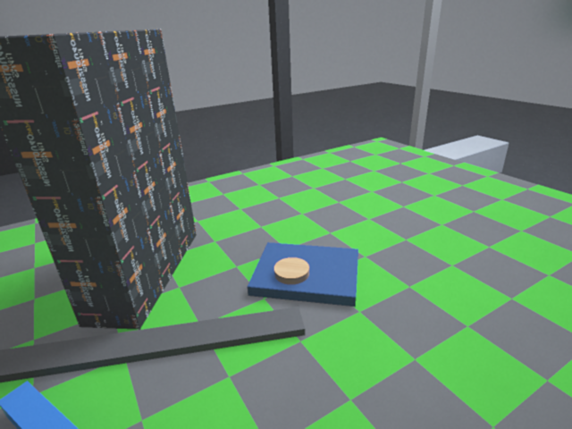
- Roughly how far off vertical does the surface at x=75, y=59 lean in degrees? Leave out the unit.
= 0
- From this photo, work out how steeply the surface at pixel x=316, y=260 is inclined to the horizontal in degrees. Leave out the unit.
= 0
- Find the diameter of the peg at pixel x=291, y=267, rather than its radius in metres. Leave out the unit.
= 0.031
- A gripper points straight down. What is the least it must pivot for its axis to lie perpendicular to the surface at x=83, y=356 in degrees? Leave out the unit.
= 0
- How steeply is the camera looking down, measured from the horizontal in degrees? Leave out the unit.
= 27
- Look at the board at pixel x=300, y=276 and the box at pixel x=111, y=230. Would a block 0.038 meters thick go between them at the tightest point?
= yes
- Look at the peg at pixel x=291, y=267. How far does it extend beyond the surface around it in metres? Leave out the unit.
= 0.007
